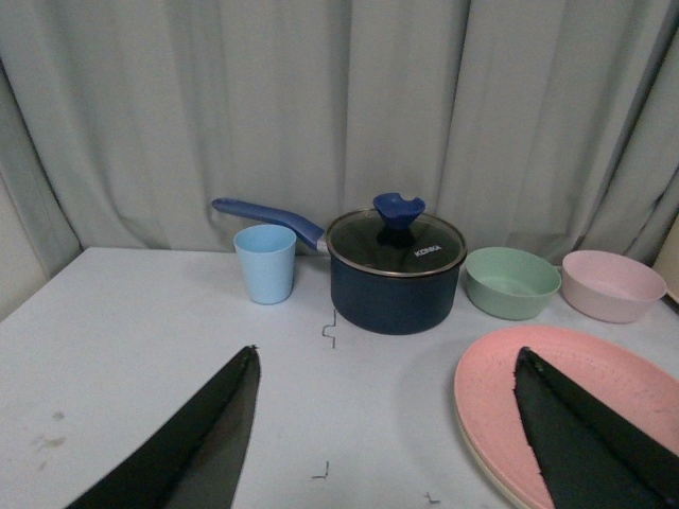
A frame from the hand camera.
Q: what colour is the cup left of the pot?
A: The cup is light blue.
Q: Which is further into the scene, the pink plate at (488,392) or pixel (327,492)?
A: the pink plate at (488,392)
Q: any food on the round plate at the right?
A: No, the visible part of the plate is empty.
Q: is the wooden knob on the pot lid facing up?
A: The knob faces up, but it's blue rather than wooden-looking.
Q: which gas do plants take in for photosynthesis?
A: Carbon dioxide
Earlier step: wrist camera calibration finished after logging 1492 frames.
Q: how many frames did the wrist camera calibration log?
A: It logged 1492 frames.
